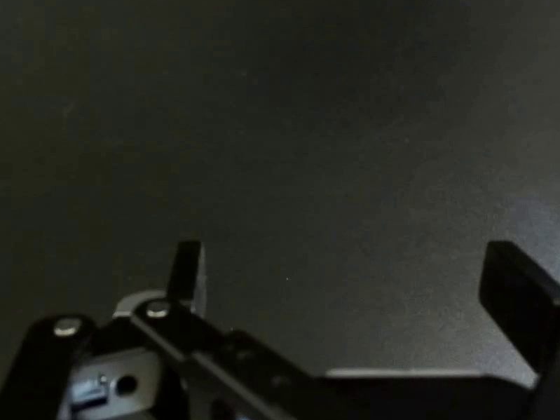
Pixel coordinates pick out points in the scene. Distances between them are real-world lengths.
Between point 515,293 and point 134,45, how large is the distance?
7.51 inches

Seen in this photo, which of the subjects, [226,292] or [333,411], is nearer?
[333,411]

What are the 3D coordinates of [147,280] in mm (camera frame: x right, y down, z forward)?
(-76, 40, 291)

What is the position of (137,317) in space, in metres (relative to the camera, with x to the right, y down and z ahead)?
(-0.032, 0.024, 0.112)

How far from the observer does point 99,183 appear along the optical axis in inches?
10.68

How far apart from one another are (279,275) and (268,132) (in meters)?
0.078

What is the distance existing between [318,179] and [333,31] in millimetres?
68

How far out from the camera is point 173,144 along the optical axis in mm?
255

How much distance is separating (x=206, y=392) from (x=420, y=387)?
0.039m

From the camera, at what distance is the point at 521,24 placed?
8.33 inches

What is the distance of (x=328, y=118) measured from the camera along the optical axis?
0.238 metres

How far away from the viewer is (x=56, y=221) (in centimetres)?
28.6

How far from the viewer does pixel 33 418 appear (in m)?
0.081

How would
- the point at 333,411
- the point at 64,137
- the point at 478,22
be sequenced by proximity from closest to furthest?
1. the point at 333,411
2. the point at 478,22
3. the point at 64,137

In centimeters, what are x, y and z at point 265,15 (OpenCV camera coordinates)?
(-0.7, -8.4, 22.5)

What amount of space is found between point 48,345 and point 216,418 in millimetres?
36

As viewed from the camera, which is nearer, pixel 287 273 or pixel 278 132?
pixel 278 132

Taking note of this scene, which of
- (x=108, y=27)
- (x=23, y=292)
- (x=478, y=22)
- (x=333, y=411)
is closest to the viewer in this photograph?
(x=333, y=411)

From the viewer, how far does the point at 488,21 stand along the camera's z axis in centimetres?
21.3

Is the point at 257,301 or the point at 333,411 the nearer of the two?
the point at 333,411

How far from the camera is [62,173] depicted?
273mm

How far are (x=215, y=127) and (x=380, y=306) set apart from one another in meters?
0.126

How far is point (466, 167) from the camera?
0.237m
